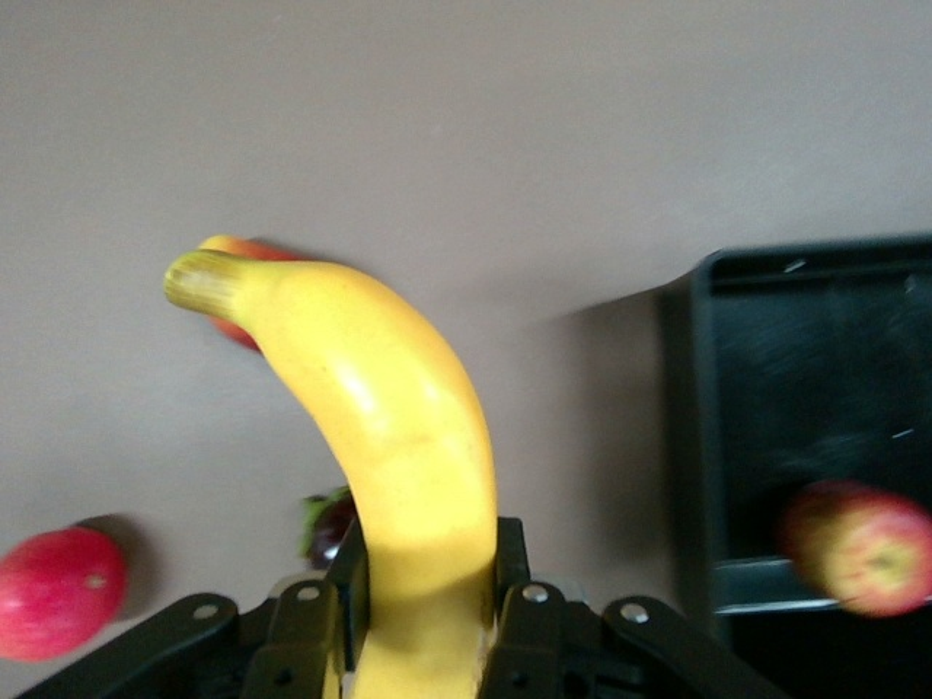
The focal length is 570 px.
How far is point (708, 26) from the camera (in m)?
0.353
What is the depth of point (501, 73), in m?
0.361
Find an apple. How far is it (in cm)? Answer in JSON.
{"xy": [855, 539], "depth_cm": 30.3}
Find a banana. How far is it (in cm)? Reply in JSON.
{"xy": [386, 392], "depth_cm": 12.3}
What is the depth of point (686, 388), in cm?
31.0
